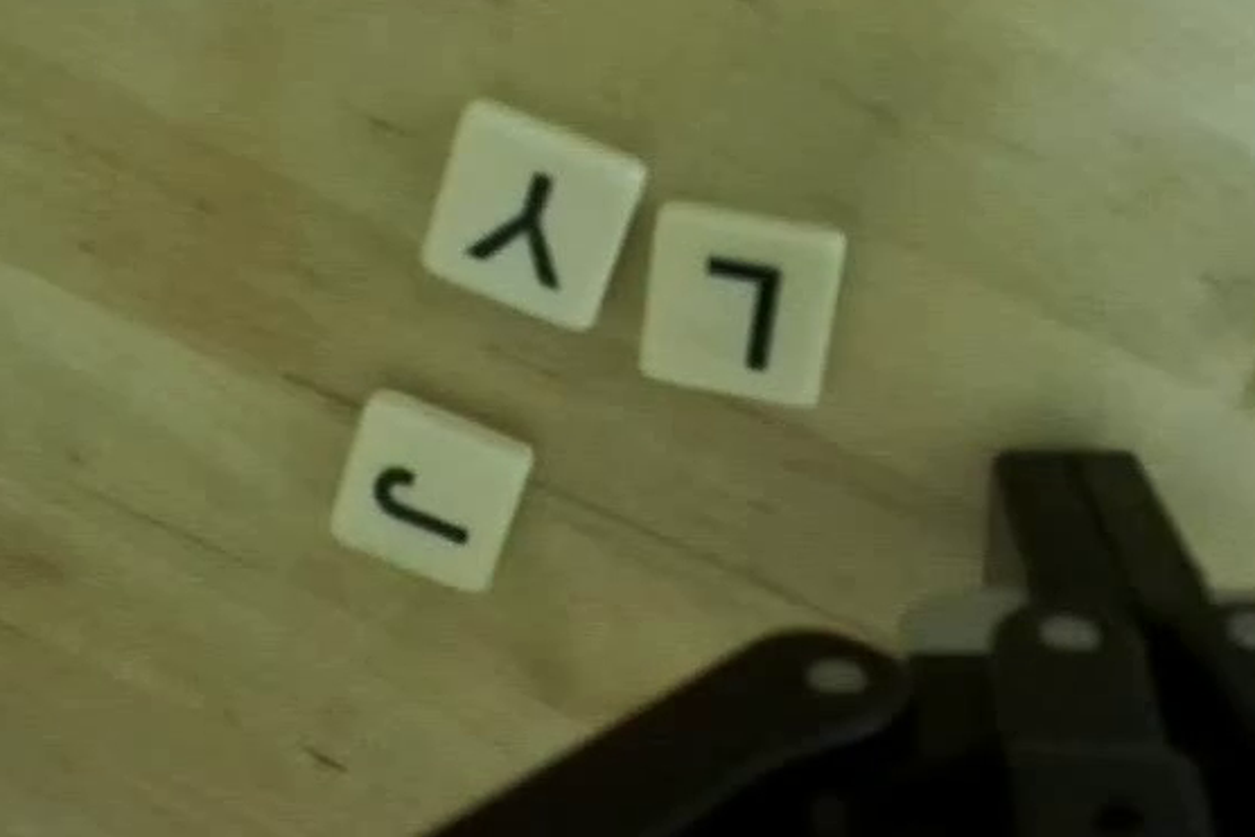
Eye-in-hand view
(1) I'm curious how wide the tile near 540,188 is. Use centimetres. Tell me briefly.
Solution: Roughly 2 centimetres.
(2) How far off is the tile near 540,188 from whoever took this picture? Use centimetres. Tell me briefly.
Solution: Somewhere near 16 centimetres.
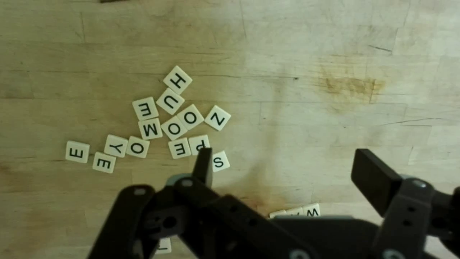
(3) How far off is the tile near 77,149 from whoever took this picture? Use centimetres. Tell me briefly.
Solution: Somewhere near 24 centimetres.
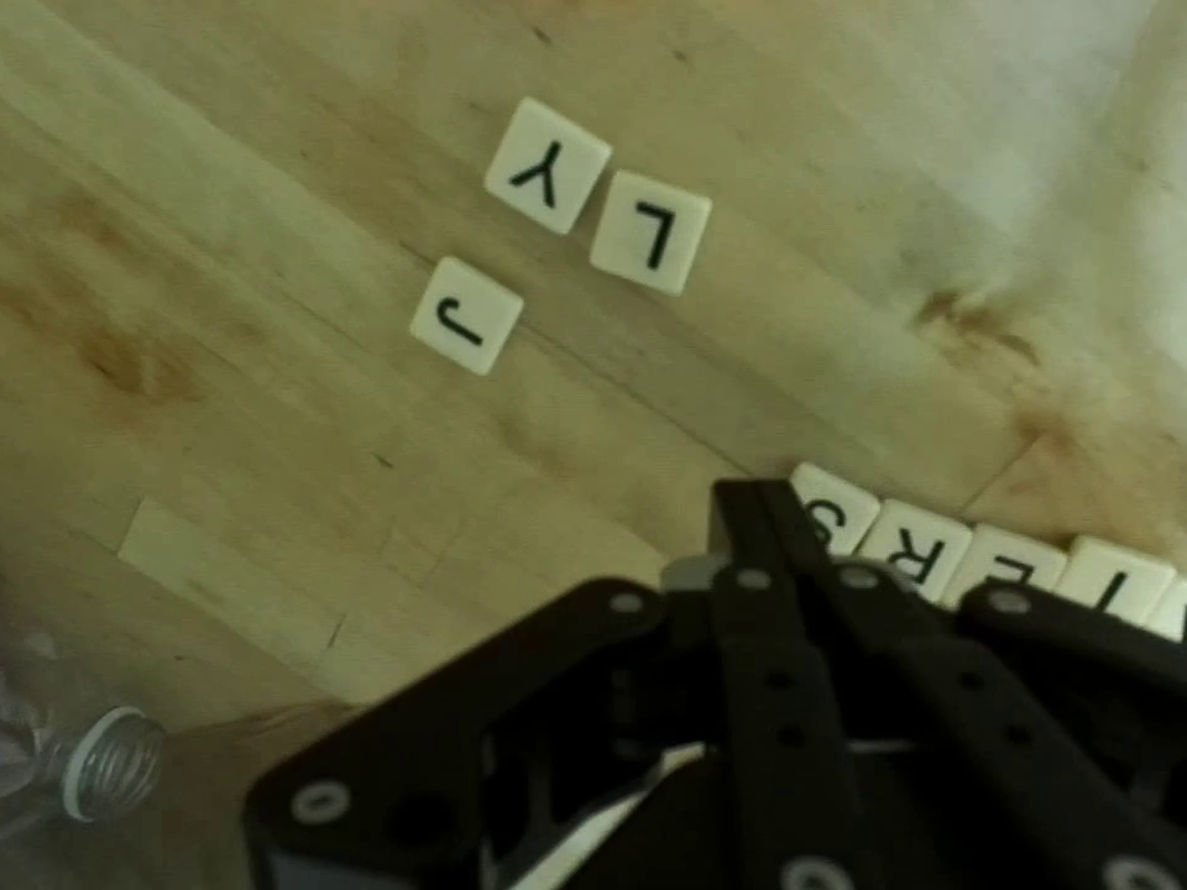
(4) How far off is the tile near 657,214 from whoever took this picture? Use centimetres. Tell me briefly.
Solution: Somewhere near 17 centimetres.
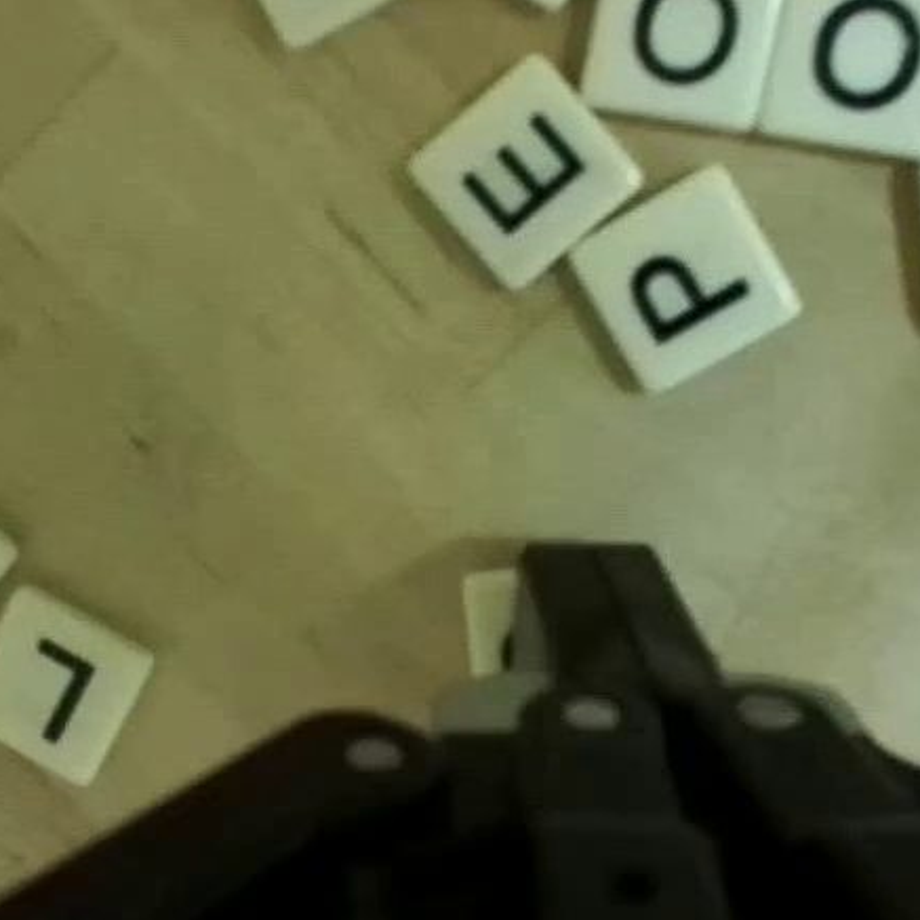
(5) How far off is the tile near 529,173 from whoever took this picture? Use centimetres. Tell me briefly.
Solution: Somewhere near 17 centimetres.
